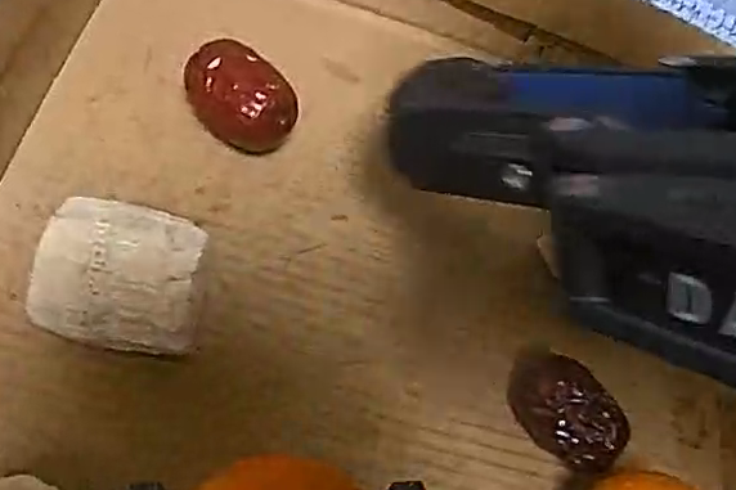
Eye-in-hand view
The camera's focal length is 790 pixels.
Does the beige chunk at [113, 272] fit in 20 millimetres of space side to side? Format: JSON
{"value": false}
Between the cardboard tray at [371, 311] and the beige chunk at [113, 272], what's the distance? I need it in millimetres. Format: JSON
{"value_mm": 62}
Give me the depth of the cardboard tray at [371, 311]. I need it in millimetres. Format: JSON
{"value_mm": 176}
